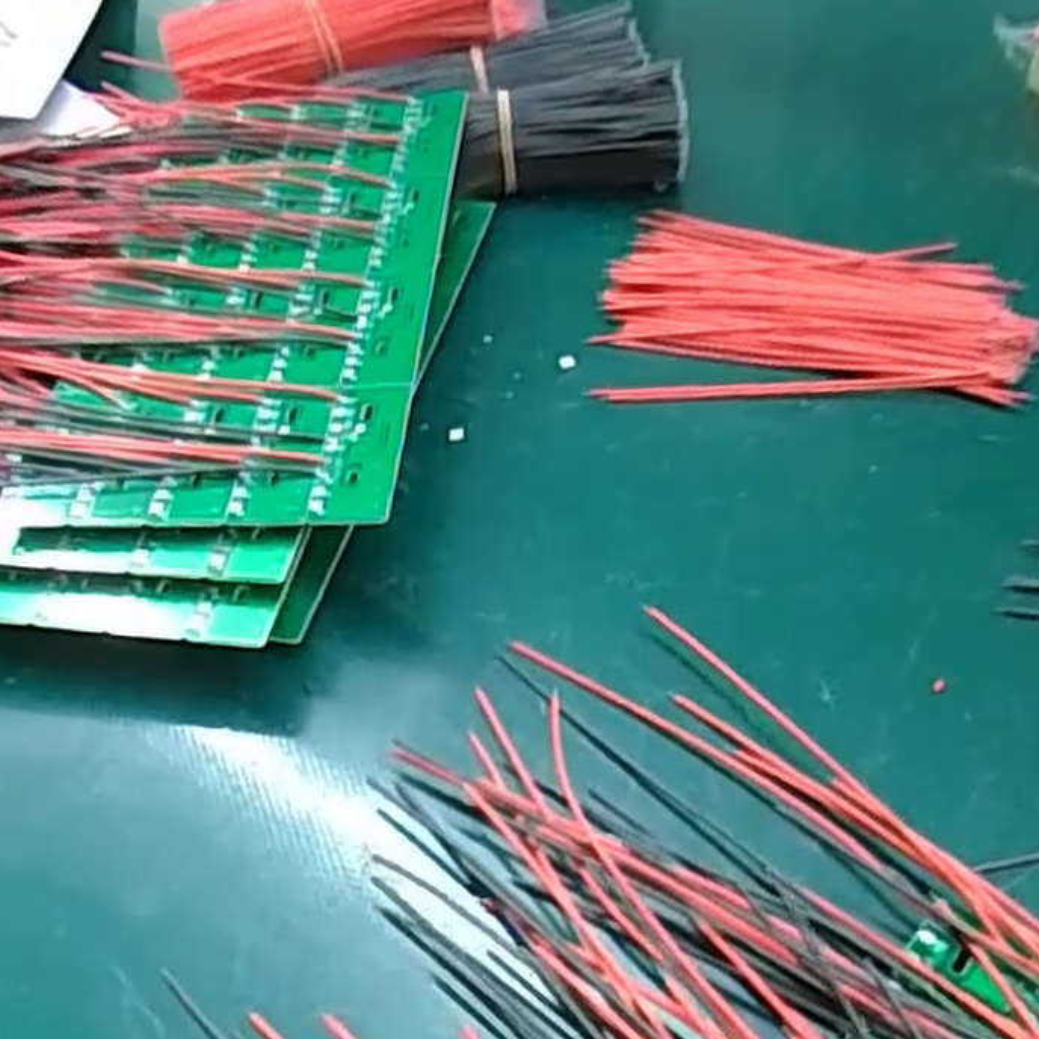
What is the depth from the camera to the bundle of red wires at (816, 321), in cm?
36.1
